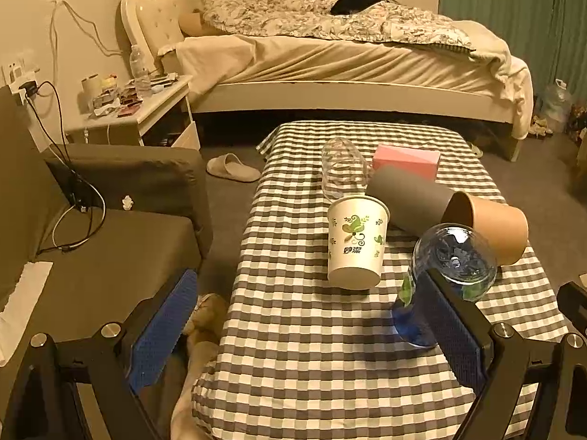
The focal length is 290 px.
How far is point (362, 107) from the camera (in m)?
1.321
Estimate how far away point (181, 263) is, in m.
0.646
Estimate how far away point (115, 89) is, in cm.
85.6
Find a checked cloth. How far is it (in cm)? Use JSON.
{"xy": [312, 385], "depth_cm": 21.2}
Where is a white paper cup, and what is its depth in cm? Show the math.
Location: (357, 220)
Edges: (358, 195), (358, 289)
Span in pixels = 289 - 195 = 94 px
True span ~ 9.9 cm
Depth = focal length * true span / span in pixels = 290 * 9.9 / 94 = 30.5 cm
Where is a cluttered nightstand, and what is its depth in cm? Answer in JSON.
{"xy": [166, 124], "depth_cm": 128.2}
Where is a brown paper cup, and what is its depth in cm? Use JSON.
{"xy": [500, 224], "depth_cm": 26.0}
